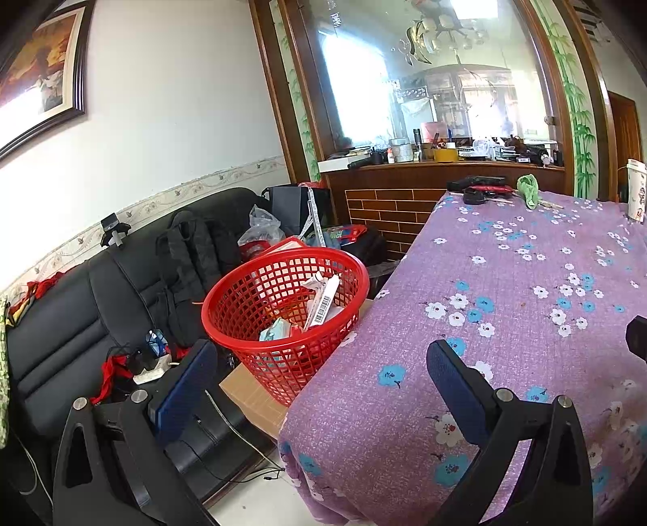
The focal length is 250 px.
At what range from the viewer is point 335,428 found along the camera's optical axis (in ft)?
0.497

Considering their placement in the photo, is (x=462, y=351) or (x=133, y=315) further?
(x=133, y=315)

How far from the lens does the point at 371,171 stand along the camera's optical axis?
3.610 ft

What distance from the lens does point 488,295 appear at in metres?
0.243

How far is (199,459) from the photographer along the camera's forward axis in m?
0.477

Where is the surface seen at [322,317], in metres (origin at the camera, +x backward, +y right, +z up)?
(-0.318, 0.000, -0.062)

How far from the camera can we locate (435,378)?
0.092 metres

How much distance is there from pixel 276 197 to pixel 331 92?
29.11 inches

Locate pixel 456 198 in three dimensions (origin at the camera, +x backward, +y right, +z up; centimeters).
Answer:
(-59.7, 37.2, 19.6)

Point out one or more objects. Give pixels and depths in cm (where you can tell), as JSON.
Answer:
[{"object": "red mesh basket", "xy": [243, 319]}, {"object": "draped purple floral tablecloth", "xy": [525, 283], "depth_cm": 24.0}, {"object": "cardboard box", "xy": [254, 400], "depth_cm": 35.4}, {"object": "barcoded white carton", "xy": [323, 299], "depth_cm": 32.5}]

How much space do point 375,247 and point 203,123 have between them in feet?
4.027

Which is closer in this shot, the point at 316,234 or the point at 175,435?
the point at 175,435

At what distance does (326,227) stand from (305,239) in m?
0.277

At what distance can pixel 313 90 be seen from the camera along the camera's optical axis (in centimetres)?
111.7

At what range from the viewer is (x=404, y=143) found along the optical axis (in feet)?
3.237

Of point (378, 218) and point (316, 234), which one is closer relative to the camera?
point (316, 234)

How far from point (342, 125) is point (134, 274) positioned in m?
1.338

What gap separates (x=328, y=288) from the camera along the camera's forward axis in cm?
33.1
